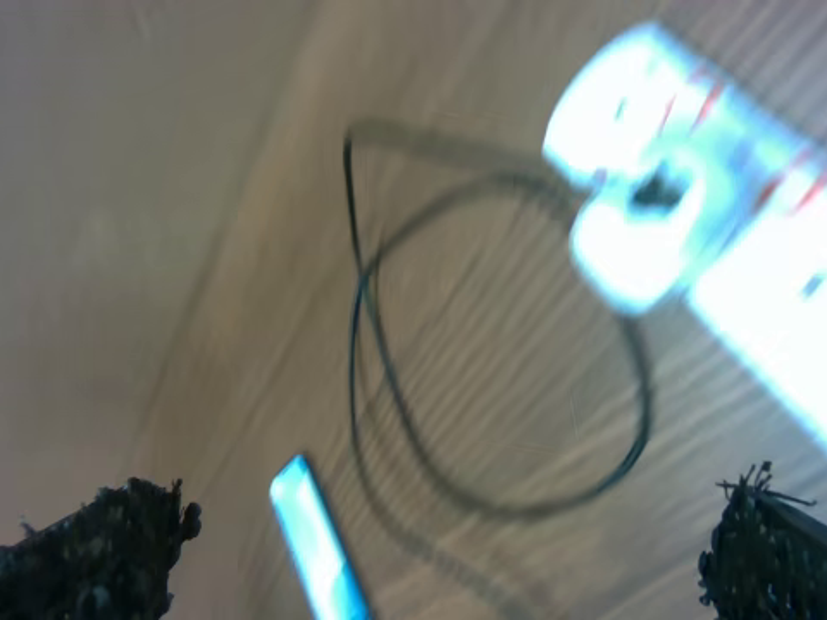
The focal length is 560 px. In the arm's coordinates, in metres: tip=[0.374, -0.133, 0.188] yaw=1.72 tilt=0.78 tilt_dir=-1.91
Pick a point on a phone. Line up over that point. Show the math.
Phone: at (333, 593)
Spot straight below the gripper: (752, 358)
Gap right in the picture: about -0.306 m
Gap up in the picture: about -0.238 m
Picture right, in the arm's axes = (cos(yaw), sin(yaw)) = (cos(1.72), sin(1.72)) = (-0.149, 0.989)
Picture up, in the arm's axes = (-sin(yaw), cos(yaw)) = (-0.989, -0.149)
Move = gap right * picture right + gap up * picture up = -0.306 * (-0.149, 0.989) + (-0.238) * (-0.989, -0.149) = (0.281, -0.267) m
Target = tip + move = (0.374, -0.133) + (0.281, -0.267) = (0.655, -0.400) m
Length of the move = sqrt(0.281^2 + (-0.267)^2) = 0.388 m
Lined up to begin with (within 0.02 m)? 0.388 >= 0.02, so no
